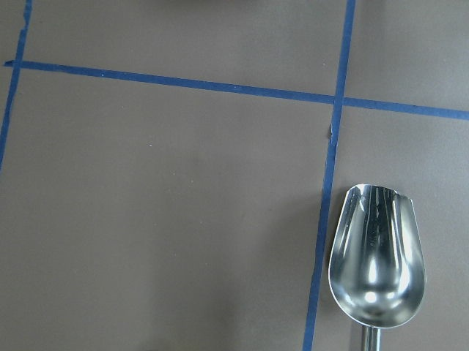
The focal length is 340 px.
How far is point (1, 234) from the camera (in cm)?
41.0
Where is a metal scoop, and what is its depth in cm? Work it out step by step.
Location: (377, 270)
Endpoints: (367, 184), (382, 327)
Apparent size = sqrt((382 - 367)^2 + (327 - 184)^2) = 144 px
True size: about 14.9 cm
Depth = focal length * true size / apparent size = 340 * 14.9 / 144 = 35.2 cm
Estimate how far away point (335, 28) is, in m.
0.40
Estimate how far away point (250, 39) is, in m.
0.41
